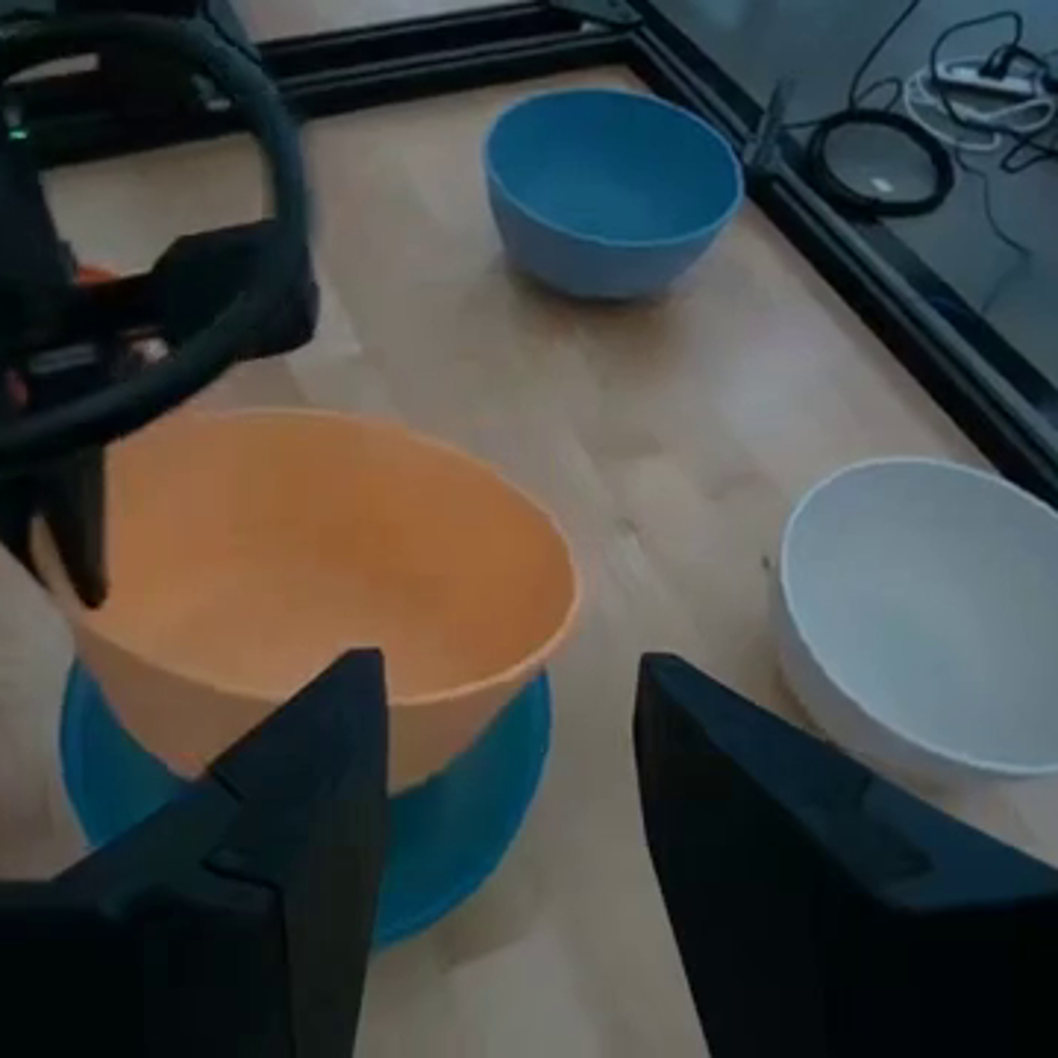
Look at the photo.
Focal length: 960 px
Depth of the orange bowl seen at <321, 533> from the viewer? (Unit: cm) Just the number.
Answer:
36.7
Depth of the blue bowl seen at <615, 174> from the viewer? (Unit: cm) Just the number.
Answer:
61.0
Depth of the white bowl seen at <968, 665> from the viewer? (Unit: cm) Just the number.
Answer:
44.5
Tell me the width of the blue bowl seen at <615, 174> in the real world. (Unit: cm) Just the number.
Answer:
14.7
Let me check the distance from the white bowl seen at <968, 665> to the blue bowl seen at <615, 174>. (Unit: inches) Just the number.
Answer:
14.1
